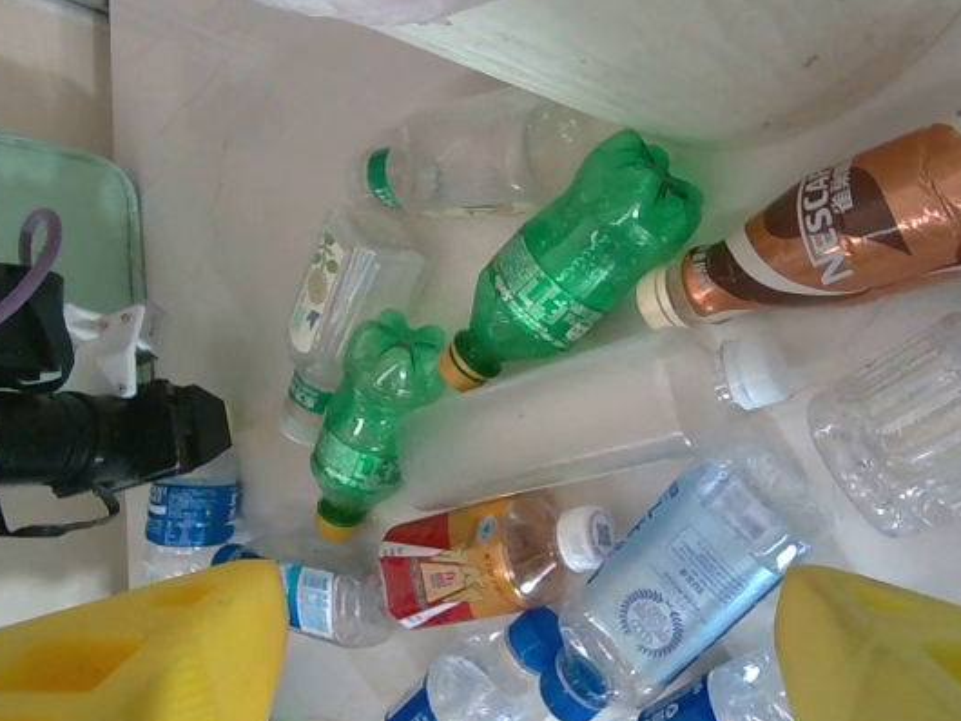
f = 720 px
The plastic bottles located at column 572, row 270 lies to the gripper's right.
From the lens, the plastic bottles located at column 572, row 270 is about three hundred twenty-nine millimetres away.
